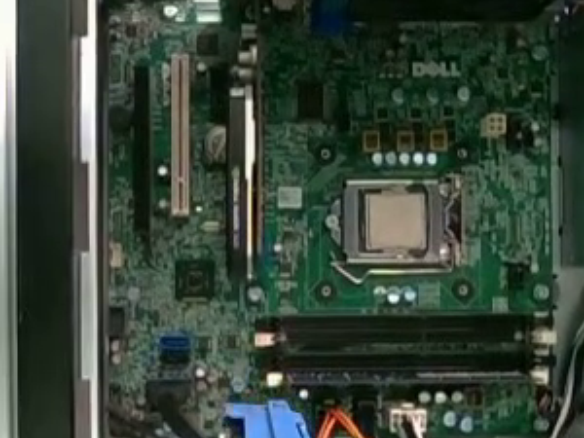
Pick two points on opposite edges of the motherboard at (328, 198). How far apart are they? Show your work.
Actual size: about 20.2 cm
Opposite edges: (322, 404), (333, 32)
Size in pixels = sqrt((333 - 322)^2 + (404 - 32)^2) = 372 px
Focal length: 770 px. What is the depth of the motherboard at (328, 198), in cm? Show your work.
Distance from the camera = focal length * actual size / size in pixels = 770 * 20.2 / 372 = 41.8 cm
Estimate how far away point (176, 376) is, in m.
0.418
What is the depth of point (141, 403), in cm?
41.0
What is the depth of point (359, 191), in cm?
41.4
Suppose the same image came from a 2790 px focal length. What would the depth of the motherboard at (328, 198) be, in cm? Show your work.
Distance from the camera = focal length * actual size / size in pixels = 2790 * 20.2 / 372 = 151.5 cm
